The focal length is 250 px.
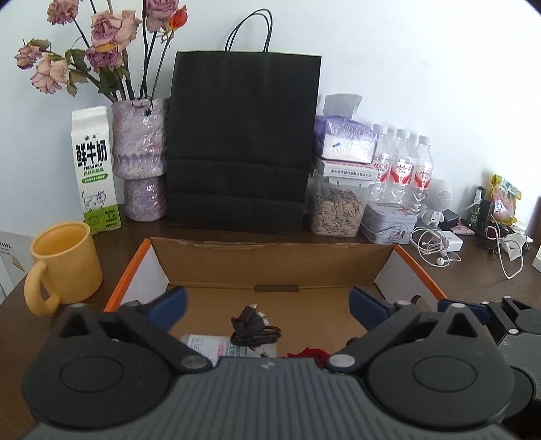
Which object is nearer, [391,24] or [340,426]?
[340,426]

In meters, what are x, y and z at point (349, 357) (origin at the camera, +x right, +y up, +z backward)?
(0.022, -0.036, -0.061)

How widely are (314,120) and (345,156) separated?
80mm

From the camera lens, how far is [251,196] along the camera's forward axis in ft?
1.480

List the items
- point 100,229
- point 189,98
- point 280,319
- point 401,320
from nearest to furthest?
point 401,320
point 280,319
point 189,98
point 100,229

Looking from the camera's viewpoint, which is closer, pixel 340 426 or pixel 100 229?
pixel 340 426

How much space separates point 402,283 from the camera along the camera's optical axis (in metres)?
0.291

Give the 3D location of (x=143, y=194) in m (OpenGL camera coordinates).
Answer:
(-0.244, 0.062, -0.448)

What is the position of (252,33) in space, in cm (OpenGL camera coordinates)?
(-3.3, 39.0, -40.3)

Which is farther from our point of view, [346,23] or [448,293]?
[346,23]

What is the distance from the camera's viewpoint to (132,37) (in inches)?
10.61

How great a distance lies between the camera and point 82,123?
12.79 inches

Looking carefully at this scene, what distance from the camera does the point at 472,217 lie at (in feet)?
1.862

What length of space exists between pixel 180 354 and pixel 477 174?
0.834m

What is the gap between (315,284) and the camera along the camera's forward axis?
0.335m

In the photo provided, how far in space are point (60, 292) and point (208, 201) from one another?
0.300 m

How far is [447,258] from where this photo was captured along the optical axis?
436mm

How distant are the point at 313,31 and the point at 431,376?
1.889 feet

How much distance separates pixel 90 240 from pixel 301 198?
1.139ft

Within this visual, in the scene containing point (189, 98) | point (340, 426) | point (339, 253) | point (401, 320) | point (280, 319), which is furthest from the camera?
point (189, 98)

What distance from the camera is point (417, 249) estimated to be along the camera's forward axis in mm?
461

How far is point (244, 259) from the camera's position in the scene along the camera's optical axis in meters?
0.305

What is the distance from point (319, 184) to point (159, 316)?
384mm
